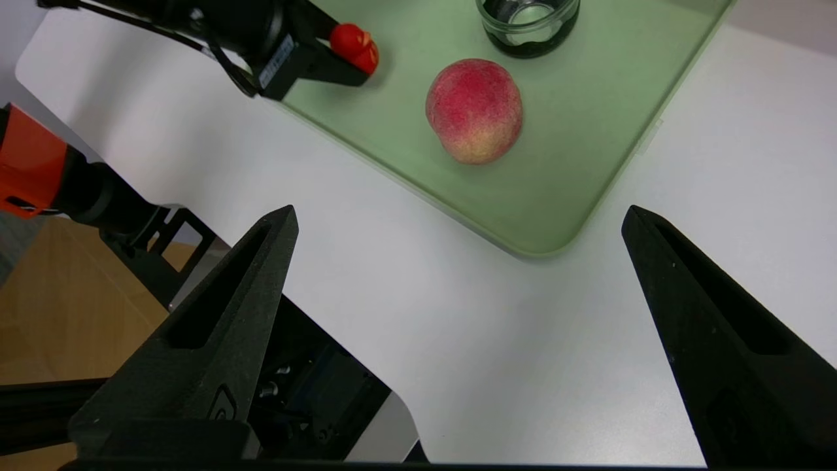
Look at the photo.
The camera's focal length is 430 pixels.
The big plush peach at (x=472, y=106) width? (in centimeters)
6.6 cm.

